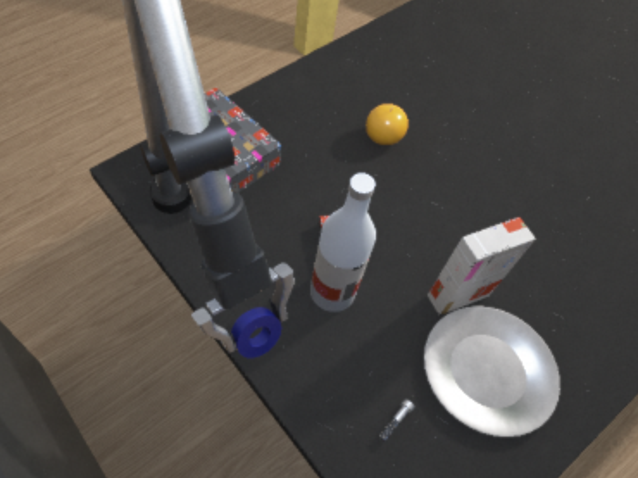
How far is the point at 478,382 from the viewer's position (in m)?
0.903

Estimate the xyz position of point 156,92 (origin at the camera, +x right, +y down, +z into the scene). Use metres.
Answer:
(-0.219, -0.197, 0.739)

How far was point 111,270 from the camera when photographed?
1597 millimetres

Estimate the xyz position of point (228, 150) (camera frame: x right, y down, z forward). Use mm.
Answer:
(-90, -87, 551)

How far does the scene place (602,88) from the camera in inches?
50.58

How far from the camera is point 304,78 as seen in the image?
1.219 metres

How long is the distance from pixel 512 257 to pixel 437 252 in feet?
0.590

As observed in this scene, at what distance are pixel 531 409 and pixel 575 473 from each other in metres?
0.720

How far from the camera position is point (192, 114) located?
0.535 meters

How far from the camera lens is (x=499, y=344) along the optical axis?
940mm

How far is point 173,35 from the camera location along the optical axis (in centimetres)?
51.3

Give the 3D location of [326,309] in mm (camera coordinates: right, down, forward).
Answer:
(11, 116, 939)

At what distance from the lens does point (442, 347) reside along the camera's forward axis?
0.919m

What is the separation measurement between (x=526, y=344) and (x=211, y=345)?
0.855 metres

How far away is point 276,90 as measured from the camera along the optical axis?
1.193 meters
